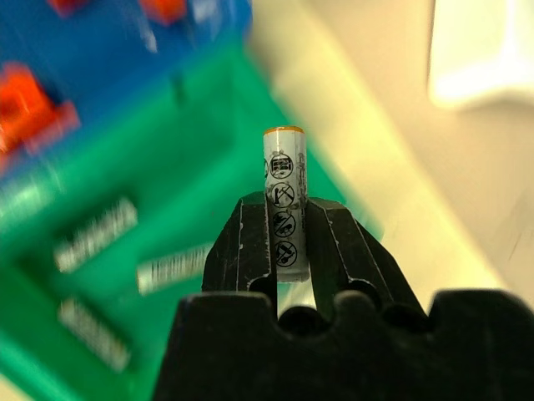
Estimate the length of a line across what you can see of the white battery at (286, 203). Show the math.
Actual size ≈ 4.9 cm
Opposite edges: (284, 126), (288, 280)
Apparent size = sqrt((288 - 284)^2 + (280 - 126)^2) = 154 px
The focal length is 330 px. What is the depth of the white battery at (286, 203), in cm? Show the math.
Depth = focal length * actual size / apparent size = 330 * 4.9 / 154 = 10.5 cm
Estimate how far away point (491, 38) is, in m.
0.212
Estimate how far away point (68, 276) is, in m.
0.181
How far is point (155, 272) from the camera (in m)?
0.197
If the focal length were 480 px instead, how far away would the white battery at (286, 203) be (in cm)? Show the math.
Depth = focal length * actual size / apparent size = 480 * 4.9 / 154 = 15.3 cm
